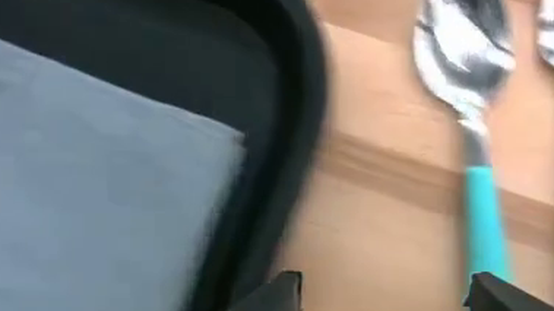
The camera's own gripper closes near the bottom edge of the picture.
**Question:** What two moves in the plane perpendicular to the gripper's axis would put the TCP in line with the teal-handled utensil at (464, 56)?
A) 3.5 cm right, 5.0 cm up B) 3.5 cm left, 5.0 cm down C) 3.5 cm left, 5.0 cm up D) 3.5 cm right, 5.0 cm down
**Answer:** A

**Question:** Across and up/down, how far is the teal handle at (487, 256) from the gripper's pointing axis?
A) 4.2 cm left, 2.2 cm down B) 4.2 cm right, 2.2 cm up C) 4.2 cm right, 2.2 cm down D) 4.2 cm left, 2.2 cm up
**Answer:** C

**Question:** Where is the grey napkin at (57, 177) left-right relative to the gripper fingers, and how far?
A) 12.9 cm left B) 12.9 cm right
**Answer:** A

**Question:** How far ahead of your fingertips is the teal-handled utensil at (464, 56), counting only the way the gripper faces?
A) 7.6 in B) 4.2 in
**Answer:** B

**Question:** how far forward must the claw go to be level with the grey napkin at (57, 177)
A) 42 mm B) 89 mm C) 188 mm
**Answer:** B

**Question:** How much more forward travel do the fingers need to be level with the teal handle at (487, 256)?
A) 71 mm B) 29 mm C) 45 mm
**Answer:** A

